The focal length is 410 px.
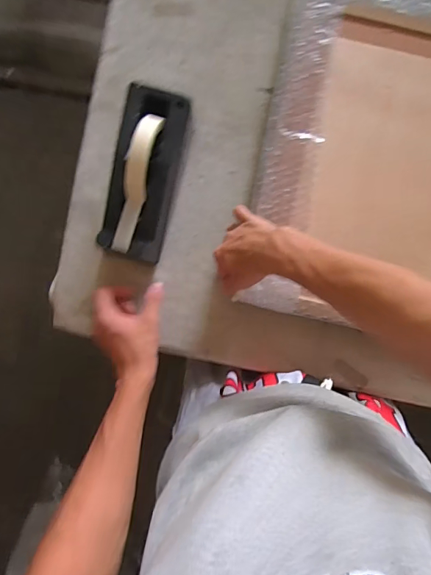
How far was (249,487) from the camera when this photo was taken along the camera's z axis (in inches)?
11.21

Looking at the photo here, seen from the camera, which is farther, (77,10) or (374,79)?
(77,10)

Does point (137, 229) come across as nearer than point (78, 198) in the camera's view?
Yes

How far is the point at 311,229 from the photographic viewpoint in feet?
1.794

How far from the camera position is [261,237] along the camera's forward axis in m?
0.438

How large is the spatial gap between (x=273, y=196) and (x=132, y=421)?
12.62 inches

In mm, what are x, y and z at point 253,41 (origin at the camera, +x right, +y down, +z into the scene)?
(51, -333, 547)

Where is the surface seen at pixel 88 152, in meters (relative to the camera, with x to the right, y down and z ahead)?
(-0.173, -0.184, 0.558)

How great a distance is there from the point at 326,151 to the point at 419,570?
46.3cm

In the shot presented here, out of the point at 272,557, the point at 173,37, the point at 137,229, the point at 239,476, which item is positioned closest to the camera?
the point at 272,557

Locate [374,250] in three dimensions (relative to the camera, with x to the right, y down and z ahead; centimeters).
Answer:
(22.9, -5.4, 58.9)

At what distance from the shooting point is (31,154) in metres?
1.381

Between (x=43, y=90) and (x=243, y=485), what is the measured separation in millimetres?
1388

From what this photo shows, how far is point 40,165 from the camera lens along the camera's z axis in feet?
4.528

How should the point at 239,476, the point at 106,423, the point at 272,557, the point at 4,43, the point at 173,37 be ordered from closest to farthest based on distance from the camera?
the point at 272,557 < the point at 239,476 < the point at 106,423 < the point at 173,37 < the point at 4,43

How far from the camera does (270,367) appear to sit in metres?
0.589

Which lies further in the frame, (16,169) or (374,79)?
(16,169)

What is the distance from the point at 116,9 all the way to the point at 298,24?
9.73 inches

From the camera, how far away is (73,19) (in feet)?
4.602

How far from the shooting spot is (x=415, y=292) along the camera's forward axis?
307mm

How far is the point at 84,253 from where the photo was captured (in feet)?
1.878

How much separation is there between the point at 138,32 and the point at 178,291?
0.359 m

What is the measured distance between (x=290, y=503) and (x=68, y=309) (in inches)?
16.12
